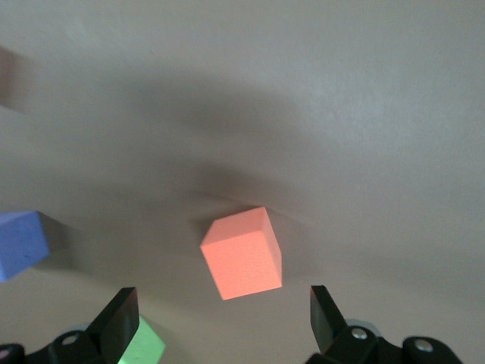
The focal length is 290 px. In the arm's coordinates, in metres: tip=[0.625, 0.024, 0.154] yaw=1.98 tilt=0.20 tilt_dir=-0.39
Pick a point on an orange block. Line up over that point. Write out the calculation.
Orange block: pixel (243, 254)
Spot straight below the gripper: (253, 202)
Gap right in the image ≈ -0.003 m
Gap up in the image ≈ -0.030 m
Image right, in the arm's axes = (cos(yaw), sin(yaw)) = (cos(1.98), sin(1.98)) = (-0.398, 0.917)
Image up, in the arm's axes = (-sin(yaw), cos(yaw)) = (-0.917, -0.398)
Move = gap right × image right + gap up × image up = -0.003 × (-0.398, 0.917) + (-0.030) × (-0.917, -0.398) = (0.029, 0.009) m
Goal = tip + move = (0.625, 0.024) + (0.029, 0.009) = (0.654, 0.033) m
Length of the move = √(0.029² + 0.009²) = 0.030 m
Already lined up (within 0.02 m)? 0.030 ≥ 0.02, so no
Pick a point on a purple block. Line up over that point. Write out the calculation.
Purple block: pixel (21, 245)
Spot straight below the gripper: (253, 202)
Gap right in the image ≈ -0.261 m
Gap up in the image ≈ -0.049 m
Image right, in the arm's axes = (cos(yaw), sin(yaw)) = (cos(1.98), sin(1.98)) = (-0.398, 0.917)
Image up, in the arm's axes = (-sin(yaw), cos(yaw)) = (-0.917, -0.398)
Move = gap right × image right + gap up × image up = -0.261 × (-0.398, 0.917) + (-0.049) × (-0.917, -0.398) = (0.149, -0.220) m
Goal = tip + move = (0.625, 0.024) + (0.149, -0.220) = (0.774, -0.196) m
Length of the move = √(0.149² + (-0.220)²) = 0.266 m
Already lined up (within 0.02 m)? 0.266 ≥ 0.02, so no
